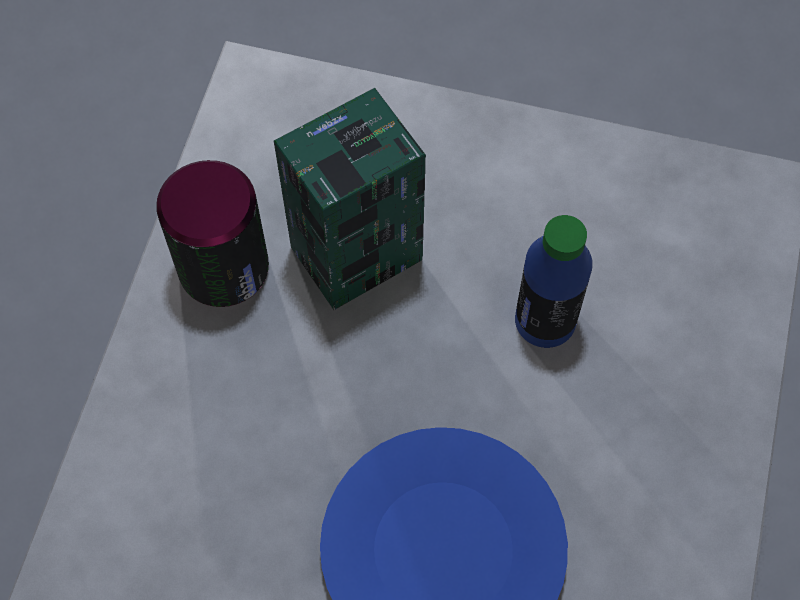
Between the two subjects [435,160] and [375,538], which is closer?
[375,538]

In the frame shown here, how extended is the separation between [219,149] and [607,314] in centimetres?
35.6

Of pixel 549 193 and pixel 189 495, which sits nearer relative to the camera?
pixel 189 495

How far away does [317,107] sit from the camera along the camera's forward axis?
1.126 metres

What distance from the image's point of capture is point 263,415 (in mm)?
1001

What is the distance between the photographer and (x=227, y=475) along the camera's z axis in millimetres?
980

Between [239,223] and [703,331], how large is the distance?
377mm

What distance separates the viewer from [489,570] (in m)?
0.944

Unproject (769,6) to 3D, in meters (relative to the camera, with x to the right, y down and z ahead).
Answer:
(0.575, -0.457, 2.019)

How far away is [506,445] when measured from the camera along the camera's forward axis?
0.972 meters

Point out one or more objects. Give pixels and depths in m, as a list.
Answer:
- box [353, 196]: 0.904 m

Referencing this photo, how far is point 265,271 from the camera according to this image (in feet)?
3.414

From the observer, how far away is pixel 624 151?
3.628 ft

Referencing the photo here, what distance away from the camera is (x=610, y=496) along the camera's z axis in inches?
38.29

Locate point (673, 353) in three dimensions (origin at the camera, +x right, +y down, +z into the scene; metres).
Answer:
(0.216, 0.042, 1.024)

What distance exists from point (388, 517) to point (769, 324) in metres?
0.343

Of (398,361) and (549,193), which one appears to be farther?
(549,193)

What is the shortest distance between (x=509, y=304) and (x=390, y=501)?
0.191m
